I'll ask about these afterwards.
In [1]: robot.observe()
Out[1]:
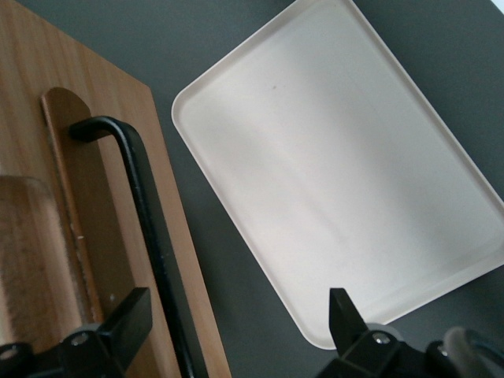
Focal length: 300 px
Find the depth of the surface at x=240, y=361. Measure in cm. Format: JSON {"value_cm": 39.9}
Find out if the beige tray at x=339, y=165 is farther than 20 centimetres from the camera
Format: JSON {"value": true}
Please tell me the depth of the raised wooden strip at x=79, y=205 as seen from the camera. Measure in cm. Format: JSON {"value_cm": 13.6}
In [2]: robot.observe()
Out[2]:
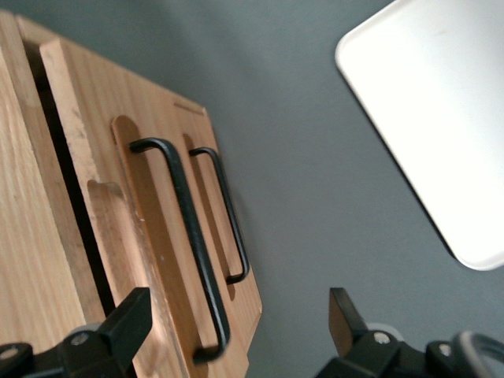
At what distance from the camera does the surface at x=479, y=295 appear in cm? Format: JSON {"value_cm": 43.0}
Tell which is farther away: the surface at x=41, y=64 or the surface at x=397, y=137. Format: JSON {"value": "surface at x=397, y=137"}
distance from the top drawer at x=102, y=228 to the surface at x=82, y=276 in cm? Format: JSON {"value_cm": 3.2}
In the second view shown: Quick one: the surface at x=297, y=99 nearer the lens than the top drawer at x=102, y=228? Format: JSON {"value": false}
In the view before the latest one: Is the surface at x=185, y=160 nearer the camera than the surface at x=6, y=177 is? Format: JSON {"value": false}
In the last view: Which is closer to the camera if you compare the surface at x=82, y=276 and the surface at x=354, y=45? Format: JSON {"value": "surface at x=82, y=276"}
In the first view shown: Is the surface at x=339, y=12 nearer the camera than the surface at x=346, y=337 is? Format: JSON {"value": false}
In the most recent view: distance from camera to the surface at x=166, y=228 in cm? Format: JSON {"value_cm": 22.5}
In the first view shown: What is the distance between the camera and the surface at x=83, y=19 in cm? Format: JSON {"value_cm": 45.4}
